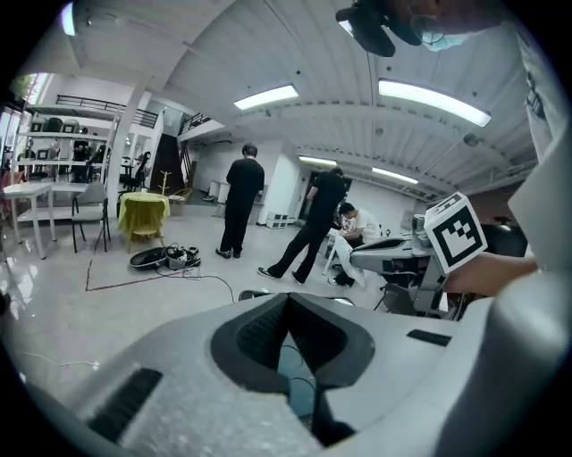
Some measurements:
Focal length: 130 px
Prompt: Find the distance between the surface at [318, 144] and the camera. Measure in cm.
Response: ~352.4 cm

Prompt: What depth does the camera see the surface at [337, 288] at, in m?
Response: ~2.031 m

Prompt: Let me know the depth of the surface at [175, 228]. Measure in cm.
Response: ~219.7 cm

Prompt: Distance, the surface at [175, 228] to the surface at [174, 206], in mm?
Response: ~973 mm

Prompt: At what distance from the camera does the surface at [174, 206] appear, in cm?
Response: ~274.6 cm

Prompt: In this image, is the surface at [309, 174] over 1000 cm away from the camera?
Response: Nope

